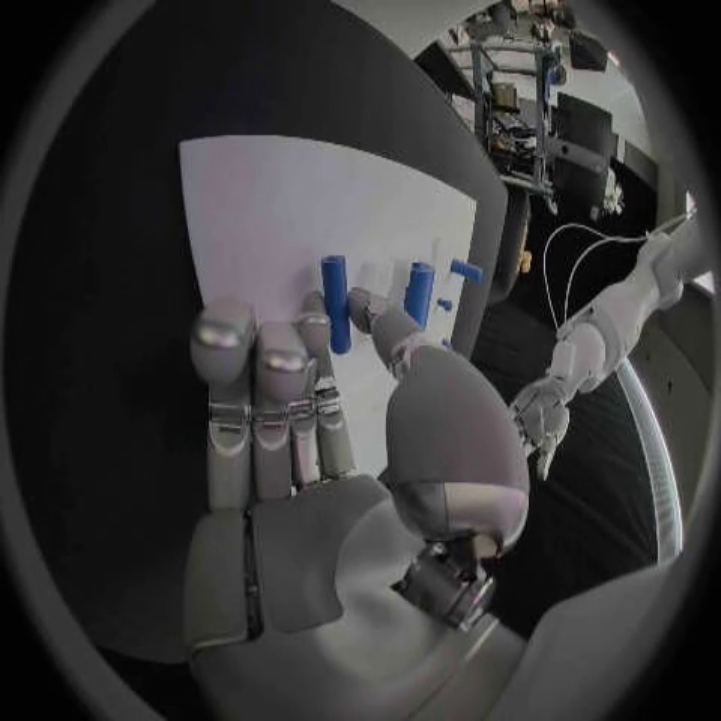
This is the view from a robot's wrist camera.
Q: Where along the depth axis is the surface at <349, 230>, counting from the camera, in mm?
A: ~127 mm
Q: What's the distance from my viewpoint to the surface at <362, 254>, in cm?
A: ~14.3 cm
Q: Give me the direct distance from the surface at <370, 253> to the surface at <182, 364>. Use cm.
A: ~14.1 cm
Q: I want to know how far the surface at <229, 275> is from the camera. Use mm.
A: ~87 mm
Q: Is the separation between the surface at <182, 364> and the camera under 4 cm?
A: No
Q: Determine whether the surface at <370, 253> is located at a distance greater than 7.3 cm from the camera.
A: Yes
